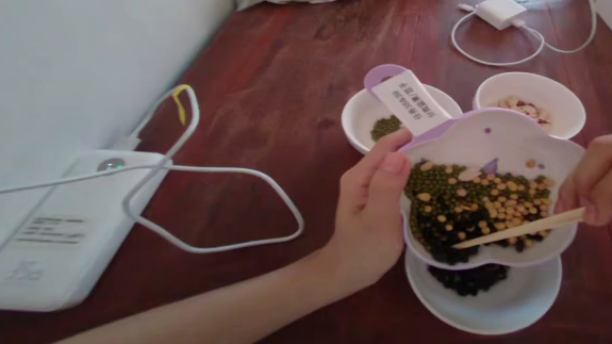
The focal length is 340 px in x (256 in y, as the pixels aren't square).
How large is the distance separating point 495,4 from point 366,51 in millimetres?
222

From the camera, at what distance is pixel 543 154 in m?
0.23

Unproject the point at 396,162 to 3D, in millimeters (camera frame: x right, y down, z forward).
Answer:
(53, -6, 206)

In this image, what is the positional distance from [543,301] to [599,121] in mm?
287

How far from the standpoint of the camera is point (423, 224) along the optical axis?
0.826 feet

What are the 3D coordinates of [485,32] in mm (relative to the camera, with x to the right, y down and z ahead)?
(258, -270, 416)

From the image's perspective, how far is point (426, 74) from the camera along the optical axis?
1.314ft

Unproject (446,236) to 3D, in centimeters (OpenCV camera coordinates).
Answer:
(9.9, 6.3, 24.6)

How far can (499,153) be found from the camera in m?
0.23

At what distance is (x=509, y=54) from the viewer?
38.9 centimetres

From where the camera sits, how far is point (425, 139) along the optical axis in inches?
8.16

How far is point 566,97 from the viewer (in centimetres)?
29.2

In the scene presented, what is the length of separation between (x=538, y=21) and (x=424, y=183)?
17.31 inches

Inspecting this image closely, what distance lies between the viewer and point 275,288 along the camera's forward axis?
0.888ft

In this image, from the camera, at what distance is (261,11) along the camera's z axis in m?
0.48
